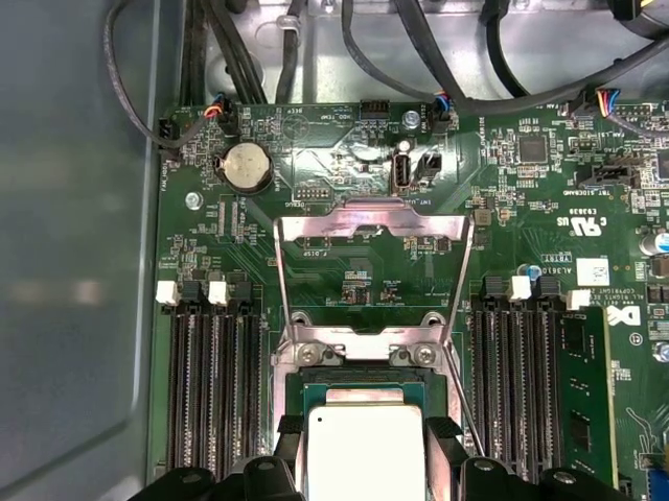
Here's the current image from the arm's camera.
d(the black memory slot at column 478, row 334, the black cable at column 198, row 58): 184 mm
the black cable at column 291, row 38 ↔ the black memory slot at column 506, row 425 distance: 200 mm
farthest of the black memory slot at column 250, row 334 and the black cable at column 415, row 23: the black memory slot
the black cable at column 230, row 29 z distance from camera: 196 mm
